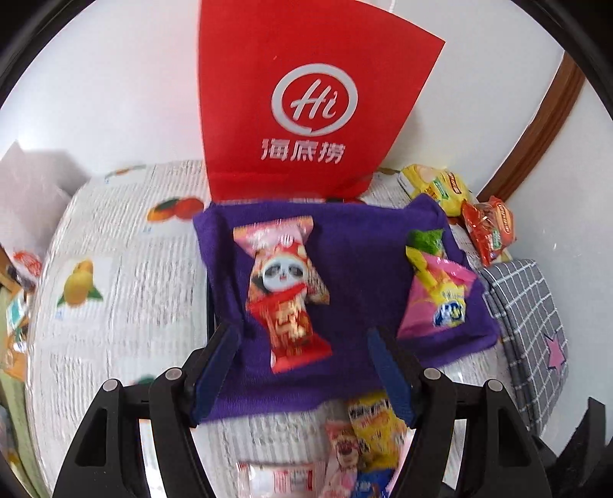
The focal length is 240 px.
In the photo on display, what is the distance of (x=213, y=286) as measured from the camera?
0.200 meters

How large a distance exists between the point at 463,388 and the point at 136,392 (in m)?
0.121

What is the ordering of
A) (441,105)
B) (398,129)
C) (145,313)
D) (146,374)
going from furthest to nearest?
(441,105)
(398,129)
(145,313)
(146,374)

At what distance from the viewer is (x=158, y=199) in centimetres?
28.4

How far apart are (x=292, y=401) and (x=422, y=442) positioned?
0.443 ft

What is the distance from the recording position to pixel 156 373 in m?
0.174

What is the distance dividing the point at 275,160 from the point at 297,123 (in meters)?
0.055

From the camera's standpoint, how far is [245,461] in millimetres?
149

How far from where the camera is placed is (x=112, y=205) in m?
0.261

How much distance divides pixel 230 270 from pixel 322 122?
18.2 centimetres

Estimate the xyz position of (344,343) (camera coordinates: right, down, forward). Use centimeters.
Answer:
(4.1, 7.7, 22.3)

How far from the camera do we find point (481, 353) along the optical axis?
0.245m

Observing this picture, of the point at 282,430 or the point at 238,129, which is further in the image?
the point at 238,129

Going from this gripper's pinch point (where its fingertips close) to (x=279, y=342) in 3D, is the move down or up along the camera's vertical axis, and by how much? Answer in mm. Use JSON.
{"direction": "down", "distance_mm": 30}

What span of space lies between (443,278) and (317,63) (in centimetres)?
24.7

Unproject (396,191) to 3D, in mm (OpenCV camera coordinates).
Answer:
(172, -137, 395)

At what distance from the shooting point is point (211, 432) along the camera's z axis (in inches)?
6.22

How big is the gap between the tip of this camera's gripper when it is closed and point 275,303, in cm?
8.0

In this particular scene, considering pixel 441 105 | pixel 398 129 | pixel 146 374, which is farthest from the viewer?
pixel 441 105

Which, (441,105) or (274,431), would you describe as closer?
(274,431)

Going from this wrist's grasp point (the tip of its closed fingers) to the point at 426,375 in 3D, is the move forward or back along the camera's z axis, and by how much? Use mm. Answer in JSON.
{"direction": "back", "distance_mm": 61}

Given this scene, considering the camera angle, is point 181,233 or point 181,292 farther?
point 181,233

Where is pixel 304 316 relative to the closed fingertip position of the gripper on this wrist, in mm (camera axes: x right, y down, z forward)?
(1, 9, 69)

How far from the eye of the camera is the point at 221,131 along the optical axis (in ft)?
0.673

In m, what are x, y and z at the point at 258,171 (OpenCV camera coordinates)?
(-0.055, -0.114, 0.266)

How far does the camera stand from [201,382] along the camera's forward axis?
0.069 metres

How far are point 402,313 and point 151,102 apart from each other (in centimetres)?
44.9
